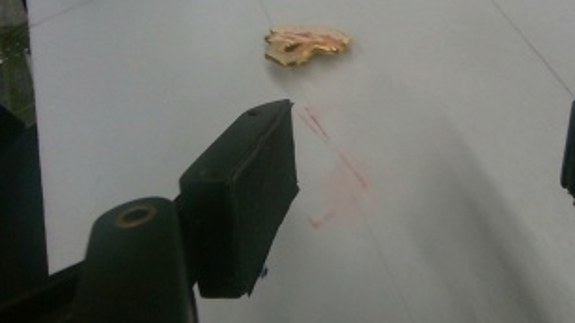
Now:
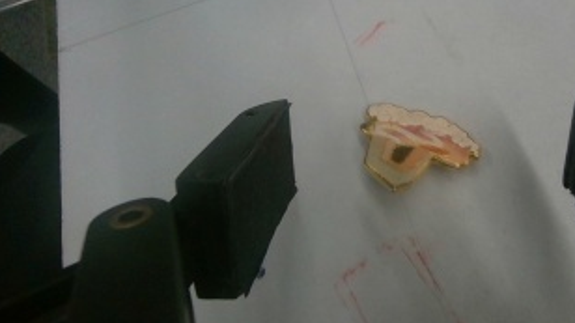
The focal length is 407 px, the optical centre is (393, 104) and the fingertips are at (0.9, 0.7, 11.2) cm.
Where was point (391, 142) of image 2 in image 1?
[285, 43]
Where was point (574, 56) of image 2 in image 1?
out of view
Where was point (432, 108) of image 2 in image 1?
[319, 23]
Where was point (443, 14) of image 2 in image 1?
out of view
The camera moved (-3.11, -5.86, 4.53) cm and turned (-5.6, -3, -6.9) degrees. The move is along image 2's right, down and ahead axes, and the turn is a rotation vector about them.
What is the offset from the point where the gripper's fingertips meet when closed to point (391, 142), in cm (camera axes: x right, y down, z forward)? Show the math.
Same point in image 1: (285, 43)
Lens distortion: small
With the camera's turn undone = (285, 43) rotated by (5.6, 3, 6.9) degrees = (316, -9)
Parallax in y = -9 - 142 = -151 px
Pixels from centre = -9 - 104 = -113 px
Depth = (focal length * move down - pixels from centre * move ahead) / parallax = (407 * (-5.86) - (-113) * 4.53) / (-151) = (-2385.02 - (-511.89)) / (-151) = -1873.13 / (-151) = 12.4 cm
Right of the camera = (x - centre x) * depth / focal length = (391 - 393) * 12.4 / 407 = -0.1 cm
Down from the camera = (y - centre y) * depth / focal length = (142 - 104) * 12.4 / 407 = 1.2 cm
From the fingertips = (right, down, depth) - fingertips = (-0.1, 1.2, 12.4) - (0.9, 0.7, 11.2) = (-1.0, 0.5, 1.2) cm
Is that point where the fingertips would close? maybe
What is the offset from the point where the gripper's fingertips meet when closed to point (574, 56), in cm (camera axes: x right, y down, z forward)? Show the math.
Same point in image 1: out of view, so can't triangulate
Depth by eye ~ 13.9 cm
Right of the camera = (x - centre x) * depth / focal length = (574 - 393) * 13.9 / 407 = 6.2 cm
Down from the camera = (y - centre y) * depth / focal length = (56 - 104) * 13.9 / 407 = -1.6 cm
From the fingertips = (right, down, depth) - fingertips = (6.2, -1.6, 13.9) - (0.9, 0.7, 11.2) = (5.3, -2.3, 2.7) cm
Is that point where the fingertips would close? no
